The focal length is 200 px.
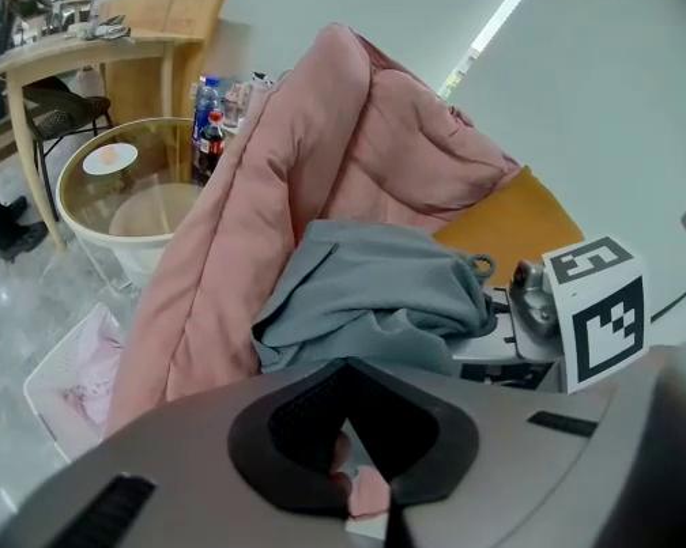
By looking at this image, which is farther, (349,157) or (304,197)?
(349,157)

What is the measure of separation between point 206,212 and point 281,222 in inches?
3.56

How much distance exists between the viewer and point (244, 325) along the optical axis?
0.606 feet

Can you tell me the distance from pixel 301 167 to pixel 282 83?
122mm

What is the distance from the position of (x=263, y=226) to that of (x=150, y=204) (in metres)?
0.743

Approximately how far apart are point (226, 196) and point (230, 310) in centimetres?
11.8

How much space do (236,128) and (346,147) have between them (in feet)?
2.427

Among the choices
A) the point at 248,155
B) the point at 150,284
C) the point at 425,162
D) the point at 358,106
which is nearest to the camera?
the point at 150,284

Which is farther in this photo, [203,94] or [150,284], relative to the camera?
[203,94]

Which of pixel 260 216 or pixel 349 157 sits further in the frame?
pixel 349 157

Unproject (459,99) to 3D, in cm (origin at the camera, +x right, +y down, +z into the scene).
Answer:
(37.4, -54.7, 47.4)

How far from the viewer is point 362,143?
13.21 inches

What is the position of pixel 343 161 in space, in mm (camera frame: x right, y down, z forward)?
(2, -208, 346)

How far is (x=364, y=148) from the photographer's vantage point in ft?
1.114

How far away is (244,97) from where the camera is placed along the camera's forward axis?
0.567 m

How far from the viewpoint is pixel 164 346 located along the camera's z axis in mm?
128

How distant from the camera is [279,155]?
22.0 cm

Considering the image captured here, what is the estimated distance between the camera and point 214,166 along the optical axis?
0.423 metres

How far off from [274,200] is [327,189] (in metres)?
0.131

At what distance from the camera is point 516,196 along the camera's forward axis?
0.297 metres

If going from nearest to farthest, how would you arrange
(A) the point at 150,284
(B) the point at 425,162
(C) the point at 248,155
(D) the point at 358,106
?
(A) the point at 150,284, (C) the point at 248,155, (D) the point at 358,106, (B) the point at 425,162

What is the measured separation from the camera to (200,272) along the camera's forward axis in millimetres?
168

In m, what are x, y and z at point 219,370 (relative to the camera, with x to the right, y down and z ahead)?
(-0.104, 0.084, 0.151)
